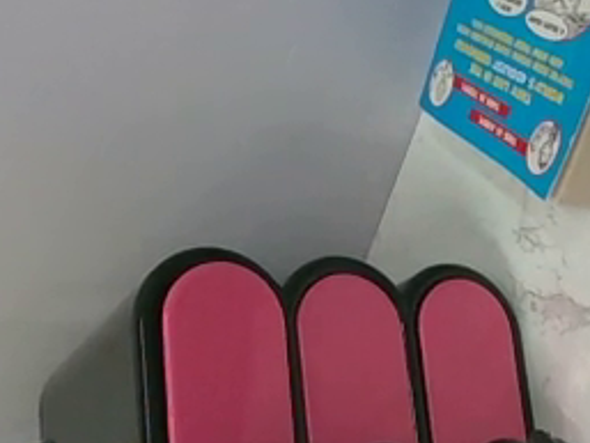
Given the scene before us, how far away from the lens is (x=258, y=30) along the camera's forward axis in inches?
17.77

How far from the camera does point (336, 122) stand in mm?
495

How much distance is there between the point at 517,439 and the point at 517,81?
0.154 m

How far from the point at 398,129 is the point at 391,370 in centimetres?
17.9

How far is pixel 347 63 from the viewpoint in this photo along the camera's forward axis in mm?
479

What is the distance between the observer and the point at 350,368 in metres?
0.365

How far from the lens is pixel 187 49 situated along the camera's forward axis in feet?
1.451

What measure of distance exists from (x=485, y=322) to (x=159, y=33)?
201 mm

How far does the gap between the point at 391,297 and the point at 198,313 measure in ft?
0.300

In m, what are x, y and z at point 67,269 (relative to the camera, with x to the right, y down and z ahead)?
(-0.121, 0.026, 0.480)

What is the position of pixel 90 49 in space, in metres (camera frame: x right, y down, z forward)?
(-0.093, -0.077, 0.424)

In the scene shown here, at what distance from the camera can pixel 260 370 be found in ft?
1.127

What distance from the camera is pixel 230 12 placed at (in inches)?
17.38

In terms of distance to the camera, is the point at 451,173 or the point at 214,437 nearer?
the point at 214,437

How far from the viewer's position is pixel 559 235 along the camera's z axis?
1.317ft

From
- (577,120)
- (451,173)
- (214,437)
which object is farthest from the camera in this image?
(451,173)

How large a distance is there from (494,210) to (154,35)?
0.181 meters

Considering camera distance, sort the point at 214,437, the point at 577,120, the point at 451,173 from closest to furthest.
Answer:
the point at 214,437, the point at 577,120, the point at 451,173

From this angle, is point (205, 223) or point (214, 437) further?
point (205, 223)

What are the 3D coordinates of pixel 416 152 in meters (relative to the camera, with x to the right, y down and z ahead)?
(0.068, -0.037, 0.509)

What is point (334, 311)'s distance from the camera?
1.221 ft

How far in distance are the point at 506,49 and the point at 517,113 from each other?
0.104 feet
